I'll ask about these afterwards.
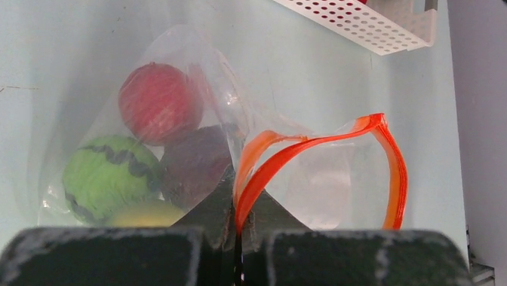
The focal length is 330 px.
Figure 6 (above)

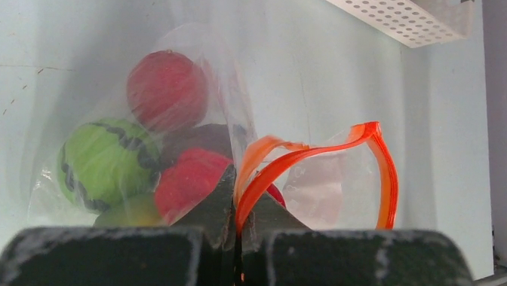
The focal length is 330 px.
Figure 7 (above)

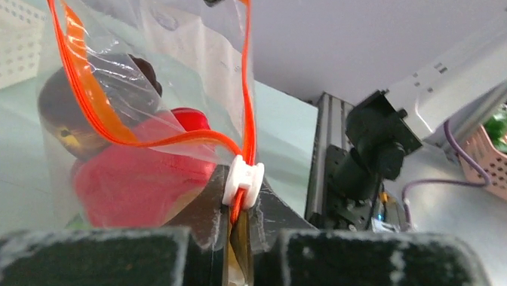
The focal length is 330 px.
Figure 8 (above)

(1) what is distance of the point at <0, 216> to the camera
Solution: 28.5 cm.
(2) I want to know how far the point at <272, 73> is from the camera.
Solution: 74.5 cm.
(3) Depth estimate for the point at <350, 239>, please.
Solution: 3.4 cm.
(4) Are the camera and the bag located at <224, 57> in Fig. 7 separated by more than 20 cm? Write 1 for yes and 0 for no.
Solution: 1
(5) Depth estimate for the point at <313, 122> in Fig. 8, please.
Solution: 62.9 cm.
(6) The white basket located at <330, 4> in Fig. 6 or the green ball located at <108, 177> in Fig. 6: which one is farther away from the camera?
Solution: The white basket.
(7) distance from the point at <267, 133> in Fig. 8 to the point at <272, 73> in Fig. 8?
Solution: 25.0 cm.
